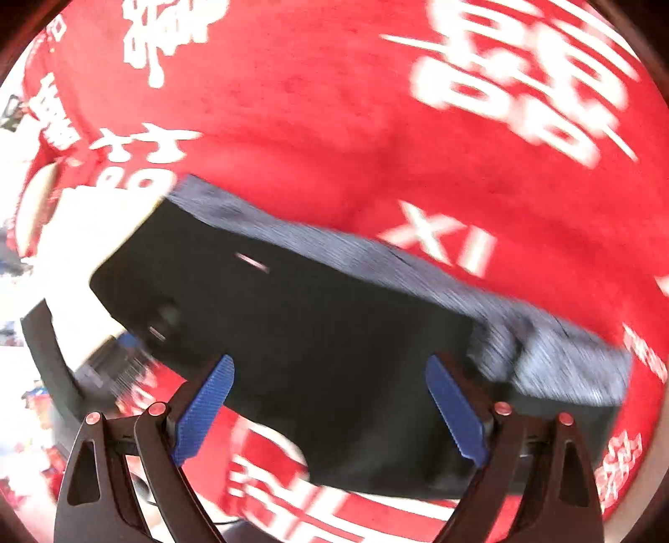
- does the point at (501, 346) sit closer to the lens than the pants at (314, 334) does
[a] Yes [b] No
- a
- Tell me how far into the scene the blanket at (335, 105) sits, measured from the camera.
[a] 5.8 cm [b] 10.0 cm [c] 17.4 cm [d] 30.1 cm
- c
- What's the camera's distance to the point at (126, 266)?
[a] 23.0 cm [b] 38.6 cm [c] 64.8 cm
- a
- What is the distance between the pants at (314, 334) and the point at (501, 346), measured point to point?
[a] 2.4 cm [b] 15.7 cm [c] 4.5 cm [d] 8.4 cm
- b
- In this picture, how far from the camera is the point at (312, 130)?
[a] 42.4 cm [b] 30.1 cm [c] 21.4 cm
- c
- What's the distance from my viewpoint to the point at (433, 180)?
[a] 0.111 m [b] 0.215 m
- b
